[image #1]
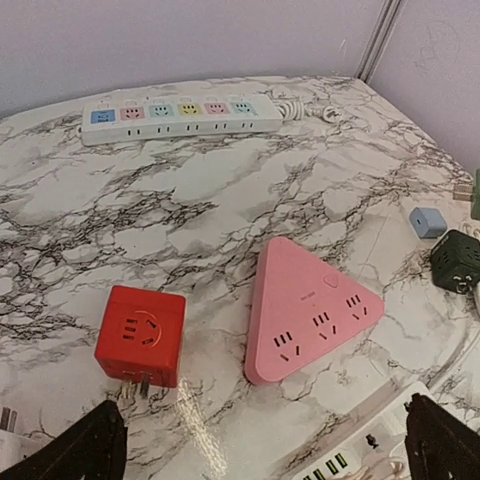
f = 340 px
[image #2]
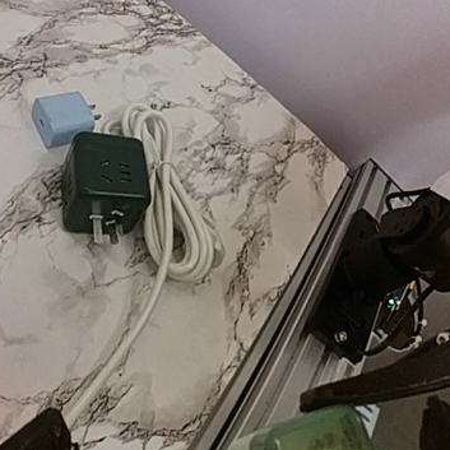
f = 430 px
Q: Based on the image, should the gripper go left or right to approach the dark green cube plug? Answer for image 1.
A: right
